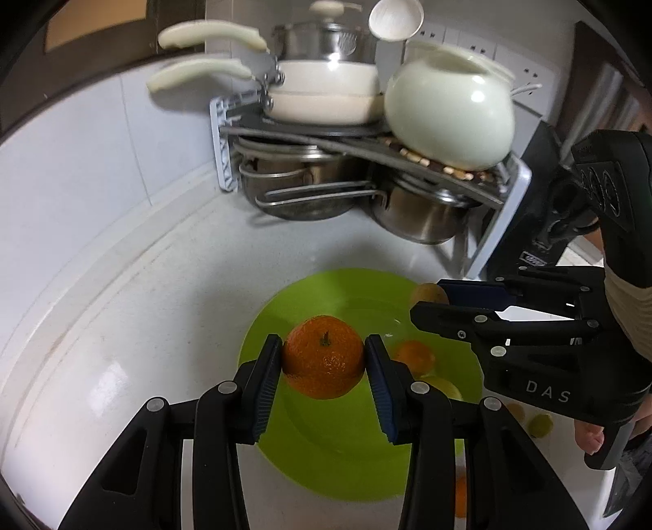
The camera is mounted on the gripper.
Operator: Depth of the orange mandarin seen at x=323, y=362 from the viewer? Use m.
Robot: about 0.102 m
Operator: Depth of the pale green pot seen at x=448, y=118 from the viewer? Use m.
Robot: about 0.174 m
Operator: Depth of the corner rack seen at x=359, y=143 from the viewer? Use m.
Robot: about 0.248 m
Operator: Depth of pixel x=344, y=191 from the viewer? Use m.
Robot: about 0.293 m
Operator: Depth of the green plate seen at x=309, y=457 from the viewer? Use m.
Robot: about 0.149 m
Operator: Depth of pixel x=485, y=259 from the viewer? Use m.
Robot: about 0.245 m
